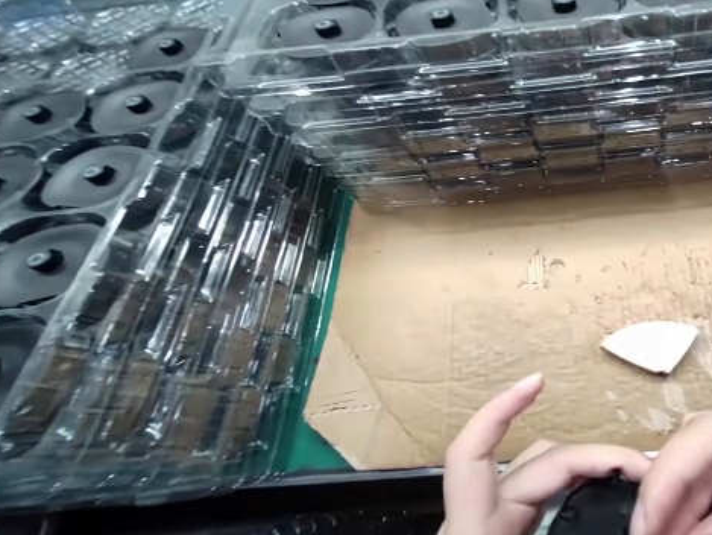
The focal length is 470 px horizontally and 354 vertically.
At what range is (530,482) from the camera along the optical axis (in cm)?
17.3

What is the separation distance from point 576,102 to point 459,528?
296 mm

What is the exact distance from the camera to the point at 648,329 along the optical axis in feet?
0.940

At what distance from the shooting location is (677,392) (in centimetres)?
26.9

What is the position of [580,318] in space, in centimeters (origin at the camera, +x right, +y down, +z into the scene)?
(15.7, 5.2, 32.6)

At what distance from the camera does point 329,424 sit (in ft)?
1.217

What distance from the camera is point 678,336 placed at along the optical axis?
0.896 ft

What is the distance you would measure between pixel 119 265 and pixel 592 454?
278 millimetres

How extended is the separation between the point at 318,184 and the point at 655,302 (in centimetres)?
31.4

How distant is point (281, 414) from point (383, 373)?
7.2cm

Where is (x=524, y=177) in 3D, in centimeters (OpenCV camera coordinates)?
(13.0, -10.0, 37.4)

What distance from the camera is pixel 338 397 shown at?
0.384 metres

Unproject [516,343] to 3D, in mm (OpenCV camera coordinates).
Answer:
(111, 76, 341)

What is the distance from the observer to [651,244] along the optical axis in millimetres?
322

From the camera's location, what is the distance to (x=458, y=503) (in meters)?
0.163

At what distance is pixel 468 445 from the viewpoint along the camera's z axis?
0.168 m
